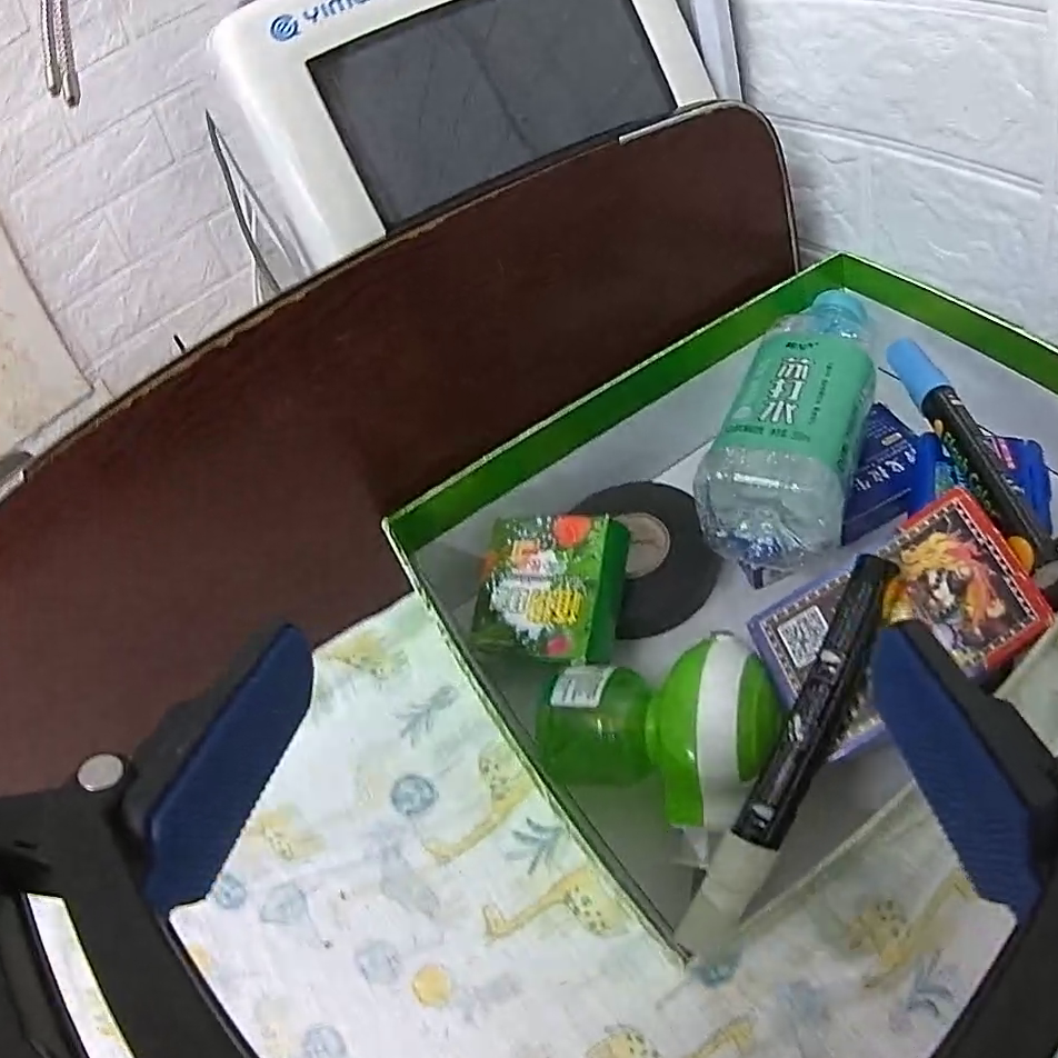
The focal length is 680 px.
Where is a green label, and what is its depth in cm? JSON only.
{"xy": [781, 429], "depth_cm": 25.3}
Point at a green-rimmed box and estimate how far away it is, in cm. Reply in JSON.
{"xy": [1009, 347], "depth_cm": 28.1}
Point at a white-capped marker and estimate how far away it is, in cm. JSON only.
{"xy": [802, 746], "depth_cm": 17.3}
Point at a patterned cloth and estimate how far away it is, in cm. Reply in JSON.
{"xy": [486, 928], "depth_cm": 19.7}
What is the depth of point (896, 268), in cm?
32.6
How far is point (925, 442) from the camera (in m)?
0.255
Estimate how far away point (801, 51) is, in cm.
29.3
